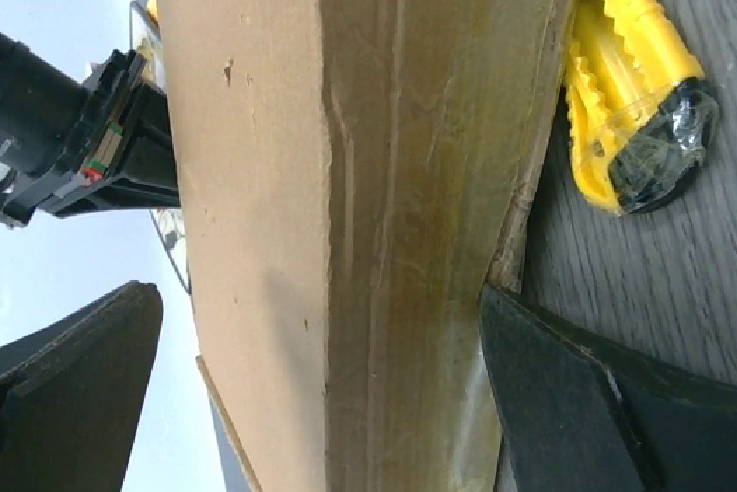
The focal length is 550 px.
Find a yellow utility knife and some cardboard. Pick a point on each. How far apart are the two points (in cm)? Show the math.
Yellow utility knife: at (643, 108), depth ≈ 11.0 cm
Cardboard: at (363, 41), depth ≈ 10.3 cm
Gap across the image ≈ 5.8 cm
Depth gap = 11.0 - 10.3 = 0.7 cm
Distance = √(gap across the image² + depth gap²) = √(5.8² + 0.7²) = 5.8 cm
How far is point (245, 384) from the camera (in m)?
0.22
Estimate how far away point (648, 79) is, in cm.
10.9
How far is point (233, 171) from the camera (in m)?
0.18
